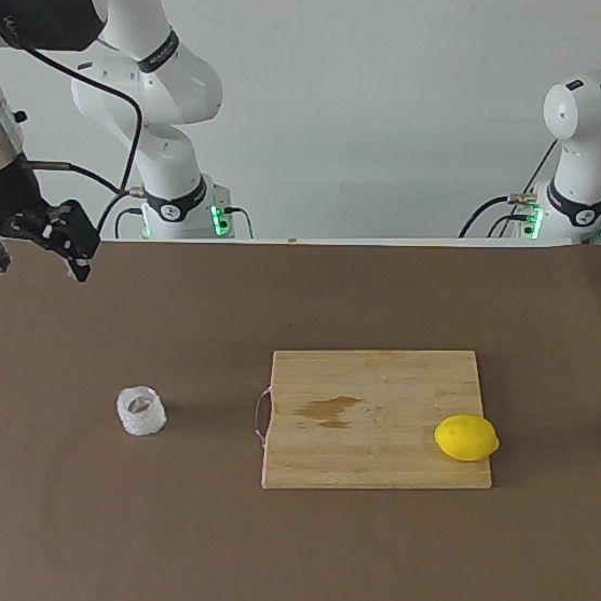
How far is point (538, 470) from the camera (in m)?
0.976
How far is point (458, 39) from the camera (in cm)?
156.7
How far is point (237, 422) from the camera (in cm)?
102.0
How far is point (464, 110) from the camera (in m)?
1.733
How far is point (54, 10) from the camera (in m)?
0.529
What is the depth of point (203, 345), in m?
1.106
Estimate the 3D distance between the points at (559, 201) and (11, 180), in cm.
101.5
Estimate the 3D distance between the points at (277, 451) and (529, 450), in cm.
37.5
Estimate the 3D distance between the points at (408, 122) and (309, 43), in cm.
33.0
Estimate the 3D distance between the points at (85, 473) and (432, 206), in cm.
134.9
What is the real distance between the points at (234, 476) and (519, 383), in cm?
47.2
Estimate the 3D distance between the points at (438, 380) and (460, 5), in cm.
95.9
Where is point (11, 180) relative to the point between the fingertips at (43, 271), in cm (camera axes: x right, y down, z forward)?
3.8, -6.2, -13.9
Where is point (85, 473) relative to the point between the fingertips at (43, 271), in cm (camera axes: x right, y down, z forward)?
-4.9, 26.1, 22.8
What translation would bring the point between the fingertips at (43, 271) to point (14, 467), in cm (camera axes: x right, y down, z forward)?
-15.5, 25.4, 23.3
